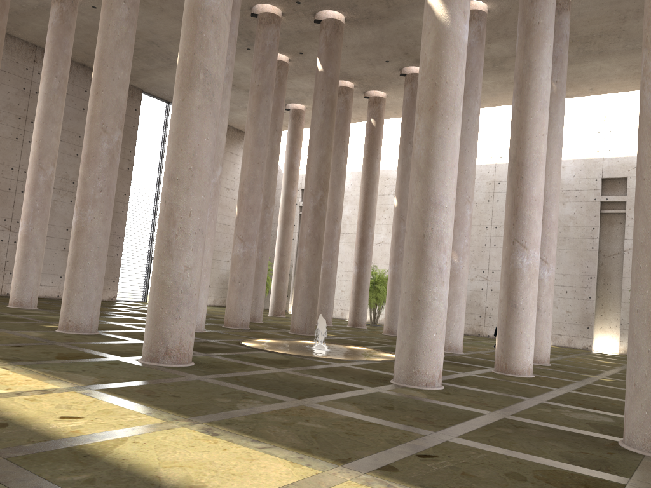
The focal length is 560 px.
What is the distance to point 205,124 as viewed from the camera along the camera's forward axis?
30.4ft

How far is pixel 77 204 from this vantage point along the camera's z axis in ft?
40.4

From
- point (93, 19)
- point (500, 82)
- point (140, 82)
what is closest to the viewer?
point (93, 19)

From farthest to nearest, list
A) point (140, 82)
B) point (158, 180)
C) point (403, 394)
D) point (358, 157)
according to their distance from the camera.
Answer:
point (358, 157) > point (158, 180) > point (140, 82) > point (403, 394)

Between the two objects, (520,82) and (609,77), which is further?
(609,77)

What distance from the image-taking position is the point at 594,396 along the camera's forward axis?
9984mm

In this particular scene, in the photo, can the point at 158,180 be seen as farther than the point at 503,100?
Yes

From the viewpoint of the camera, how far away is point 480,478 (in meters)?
4.60

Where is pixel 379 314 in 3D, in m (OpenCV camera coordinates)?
(2.66, 3.44, 27.63)

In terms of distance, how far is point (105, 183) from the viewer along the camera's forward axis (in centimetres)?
1244

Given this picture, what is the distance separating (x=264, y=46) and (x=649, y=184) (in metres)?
14.5

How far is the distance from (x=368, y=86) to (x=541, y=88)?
42.5ft

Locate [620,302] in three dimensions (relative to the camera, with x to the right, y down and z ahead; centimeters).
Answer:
(1220, 243, 2334)

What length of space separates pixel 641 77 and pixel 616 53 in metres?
14.9

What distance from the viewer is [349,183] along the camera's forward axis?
31616 millimetres

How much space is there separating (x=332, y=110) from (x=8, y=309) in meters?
11.6

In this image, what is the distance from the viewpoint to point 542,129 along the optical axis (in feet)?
40.8

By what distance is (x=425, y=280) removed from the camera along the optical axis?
9.19 m

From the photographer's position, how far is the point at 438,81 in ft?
31.1

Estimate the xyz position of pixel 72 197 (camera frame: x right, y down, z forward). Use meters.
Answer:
(-11.28, -2.08, 25.10)

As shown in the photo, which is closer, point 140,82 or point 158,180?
point 140,82

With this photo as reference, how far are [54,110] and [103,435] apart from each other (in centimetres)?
1616

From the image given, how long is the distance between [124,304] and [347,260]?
1195 cm
